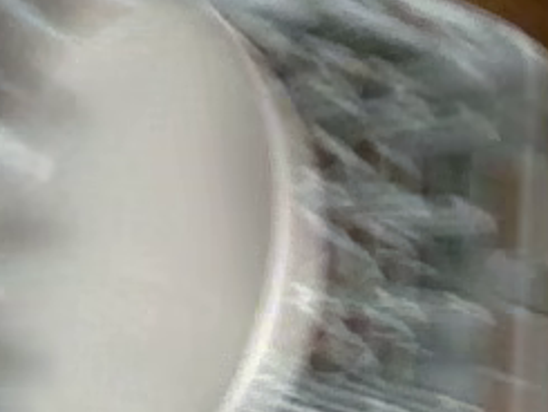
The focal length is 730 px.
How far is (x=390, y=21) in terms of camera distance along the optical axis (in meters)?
0.439

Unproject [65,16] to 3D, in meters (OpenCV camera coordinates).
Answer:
(-0.104, -0.094, 0.359)

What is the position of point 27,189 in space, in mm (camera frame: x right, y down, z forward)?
(-103, -7, 306)

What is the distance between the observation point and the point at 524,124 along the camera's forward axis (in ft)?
1.531

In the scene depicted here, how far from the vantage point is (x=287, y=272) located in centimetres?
20.8

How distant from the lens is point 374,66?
1.530 ft

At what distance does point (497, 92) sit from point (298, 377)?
0.754 ft

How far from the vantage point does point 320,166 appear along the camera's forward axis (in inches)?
17.57

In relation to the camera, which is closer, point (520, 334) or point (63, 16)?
point (63, 16)

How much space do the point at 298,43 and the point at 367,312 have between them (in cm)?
17.4

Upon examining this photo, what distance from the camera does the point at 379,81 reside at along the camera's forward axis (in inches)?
18.49

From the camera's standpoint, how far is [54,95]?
0.959 ft

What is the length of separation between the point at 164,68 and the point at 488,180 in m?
0.297

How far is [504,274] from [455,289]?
3.3 centimetres

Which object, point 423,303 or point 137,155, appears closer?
point 137,155

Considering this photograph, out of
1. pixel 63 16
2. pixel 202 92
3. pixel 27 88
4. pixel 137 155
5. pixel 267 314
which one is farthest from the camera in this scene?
pixel 63 16

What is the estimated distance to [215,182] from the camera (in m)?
0.230

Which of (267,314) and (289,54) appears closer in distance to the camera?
(267,314)

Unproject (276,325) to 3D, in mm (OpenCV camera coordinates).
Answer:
(1, 33, 205)

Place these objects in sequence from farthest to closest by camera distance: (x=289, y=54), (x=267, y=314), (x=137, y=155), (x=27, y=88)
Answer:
(x=289, y=54) → (x=27, y=88) → (x=137, y=155) → (x=267, y=314)

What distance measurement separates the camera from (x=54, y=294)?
0.292 meters

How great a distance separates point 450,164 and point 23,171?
292 millimetres
